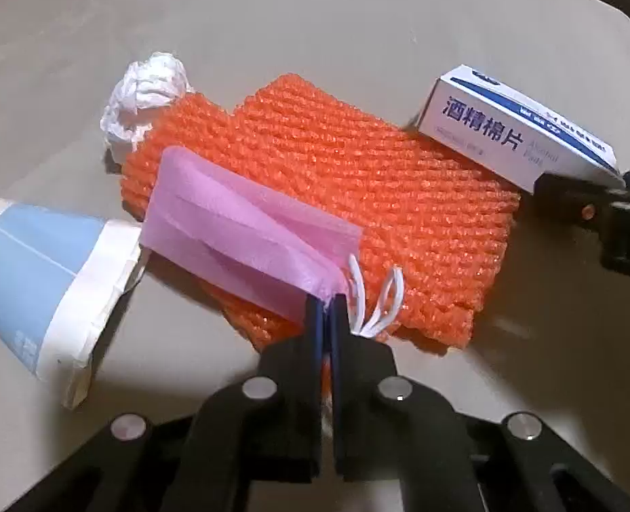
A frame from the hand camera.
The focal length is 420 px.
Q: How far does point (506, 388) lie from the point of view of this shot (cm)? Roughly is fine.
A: 15 cm
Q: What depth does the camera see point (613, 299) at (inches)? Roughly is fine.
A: 7 in
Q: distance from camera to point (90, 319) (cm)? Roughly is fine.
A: 13 cm
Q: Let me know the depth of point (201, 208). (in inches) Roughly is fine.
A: 5 in
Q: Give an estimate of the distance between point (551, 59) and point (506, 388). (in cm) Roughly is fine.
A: 28 cm
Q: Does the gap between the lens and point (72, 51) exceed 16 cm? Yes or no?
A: Yes
